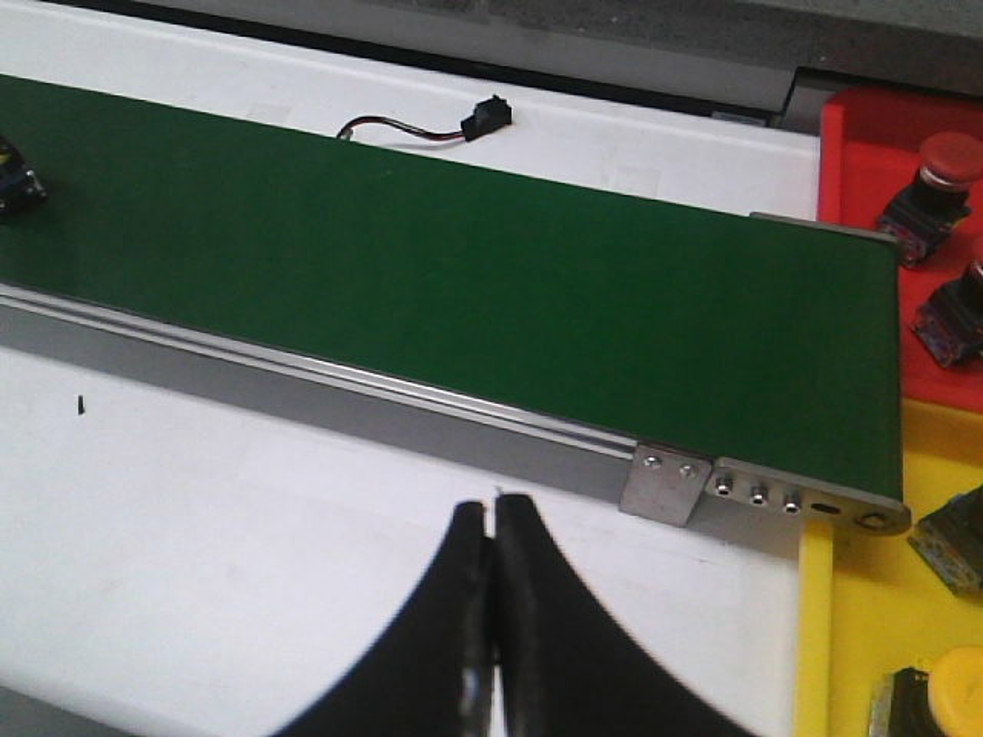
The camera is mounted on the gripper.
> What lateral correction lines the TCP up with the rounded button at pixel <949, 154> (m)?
0.251 m right.
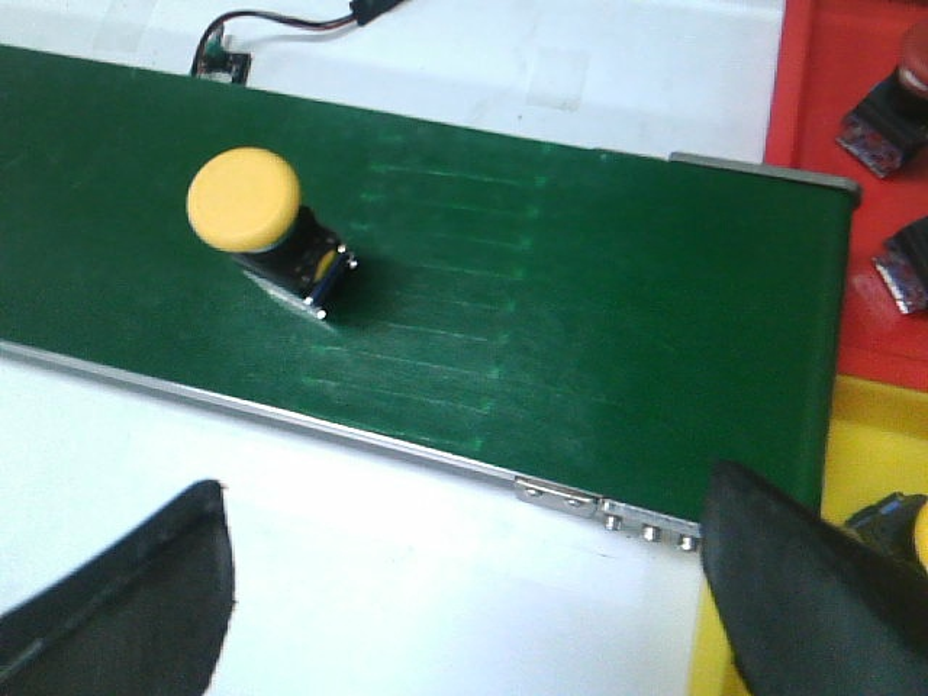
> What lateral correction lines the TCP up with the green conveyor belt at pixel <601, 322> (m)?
0.053 m right.
